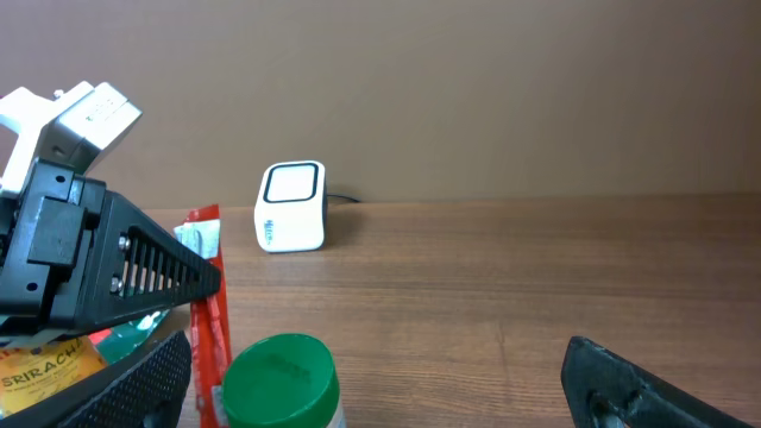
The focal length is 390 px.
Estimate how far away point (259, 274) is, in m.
0.471
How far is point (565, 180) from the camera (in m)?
0.597
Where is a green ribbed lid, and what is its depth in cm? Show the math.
Position in the image: (281, 392)
Edges: (224, 381), (337, 381)
Size in the image = 337 − 224 = 113 px
Real size ≈ 6.6 cm
Depth = focal length × real size / size in the image = 390 × 6.6 / 113 = 22.8 cm
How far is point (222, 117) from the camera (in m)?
0.604
